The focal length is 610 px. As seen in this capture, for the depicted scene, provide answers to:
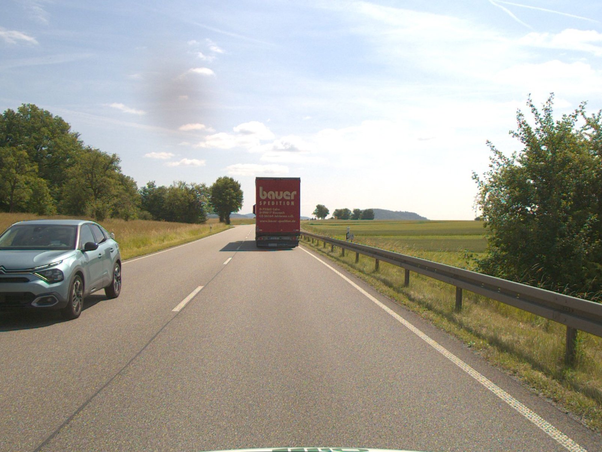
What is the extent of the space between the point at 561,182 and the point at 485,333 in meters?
8.13

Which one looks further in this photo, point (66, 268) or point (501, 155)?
point (501, 155)

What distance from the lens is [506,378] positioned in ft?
20.1

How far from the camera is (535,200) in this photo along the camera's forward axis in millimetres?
14603

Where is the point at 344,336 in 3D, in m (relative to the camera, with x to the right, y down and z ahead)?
(0.59, 1.43, 8.32)

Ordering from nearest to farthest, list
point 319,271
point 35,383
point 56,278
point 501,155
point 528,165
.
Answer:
point 35,383, point 56,278, point 528,165, point 501,155, point 319,271

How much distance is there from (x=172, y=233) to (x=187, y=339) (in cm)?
5063

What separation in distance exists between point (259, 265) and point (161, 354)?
14482 mm

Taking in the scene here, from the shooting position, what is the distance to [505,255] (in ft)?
50.3

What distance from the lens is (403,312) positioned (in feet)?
34.9

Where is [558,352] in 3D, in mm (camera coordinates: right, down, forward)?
(2869, 1345, 6838)

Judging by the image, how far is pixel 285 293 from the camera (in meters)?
13.4

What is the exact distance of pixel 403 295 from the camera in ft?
41.6

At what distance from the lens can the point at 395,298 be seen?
12665mm

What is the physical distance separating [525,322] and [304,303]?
3.97m

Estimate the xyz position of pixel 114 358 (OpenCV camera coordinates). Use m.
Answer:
(-2.11, 1.43, 6.85)

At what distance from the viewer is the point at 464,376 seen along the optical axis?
6.23 meters

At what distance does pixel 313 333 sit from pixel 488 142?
28.2 ft

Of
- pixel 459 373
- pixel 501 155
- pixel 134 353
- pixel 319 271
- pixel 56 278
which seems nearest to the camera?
pixel 459 373

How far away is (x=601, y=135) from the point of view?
1607cm

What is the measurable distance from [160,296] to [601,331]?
8.80m

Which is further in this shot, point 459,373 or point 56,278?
point 56,278
